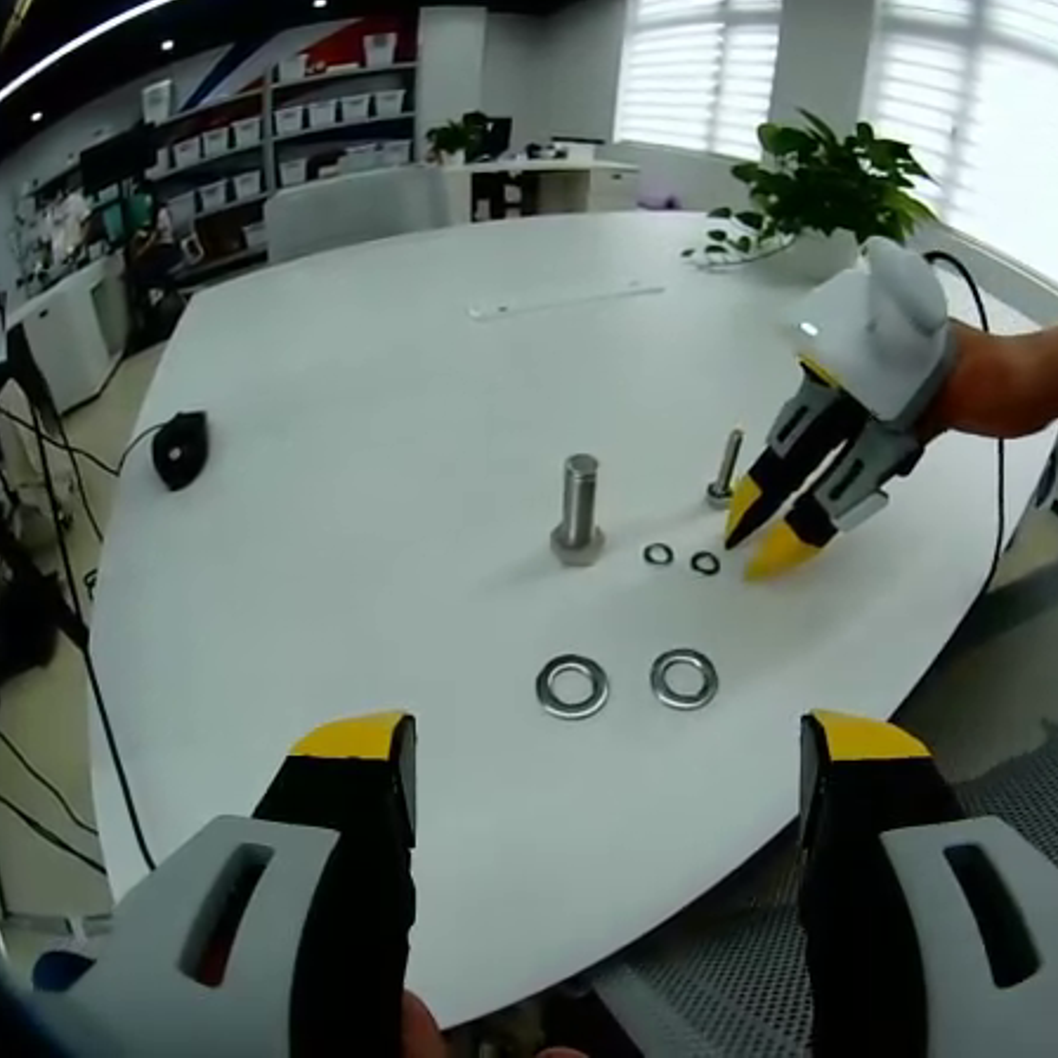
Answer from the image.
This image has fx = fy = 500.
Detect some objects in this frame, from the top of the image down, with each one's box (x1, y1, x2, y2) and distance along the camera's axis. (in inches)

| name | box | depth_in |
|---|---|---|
| white storage bin | [373, 90, 406, 118] | 109.3 |
| green potted plant | [685, 111, 935, 281] | 29.3 |
| black computer mouse | [151, 411, 208, 491] | 12.8 |
| small metal bolt | [706, 427, 744, 510] | 13.6 |
| large metal bolt | [550, 453, 605, 567] | 11.6 |
| metal washer | [536, 654, 609, 720] | 9.9 |

